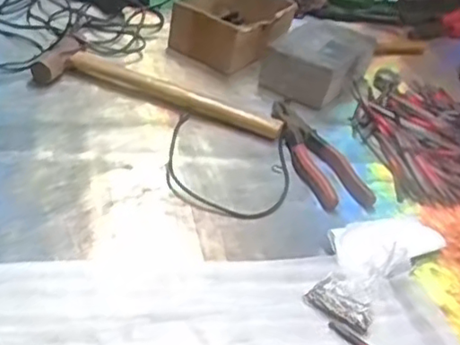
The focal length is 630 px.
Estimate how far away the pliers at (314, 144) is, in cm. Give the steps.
Edge pixels: (281, 101), (368, 211)
True size across the line of sight: about 16.9 cm
Size in the image = sqrt((368 - 281)^2 + (211 - 101)^2) = 140 px
Depth = focal length * true size / size in the image = 630 * 16.9 / 140 = 76.0 cm
